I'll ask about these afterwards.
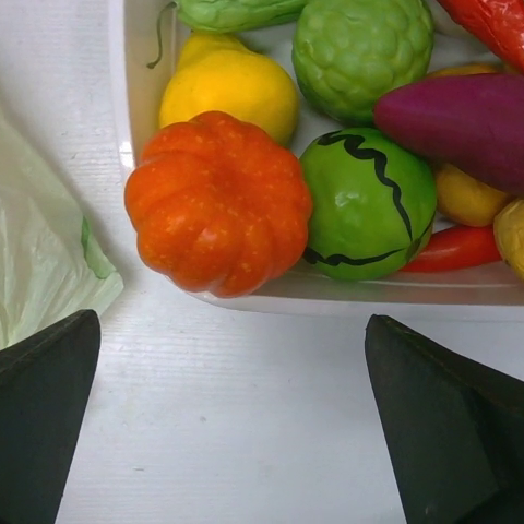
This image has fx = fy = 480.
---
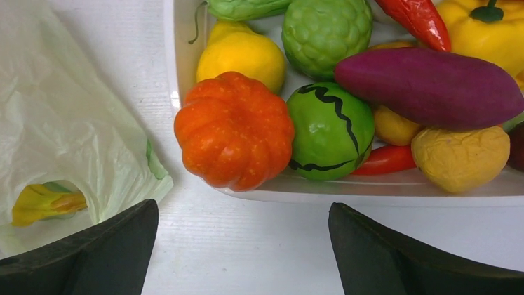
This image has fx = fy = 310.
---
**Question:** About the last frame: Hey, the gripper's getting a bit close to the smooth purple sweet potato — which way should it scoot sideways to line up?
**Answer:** right

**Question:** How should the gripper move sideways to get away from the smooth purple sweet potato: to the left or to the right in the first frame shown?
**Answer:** left

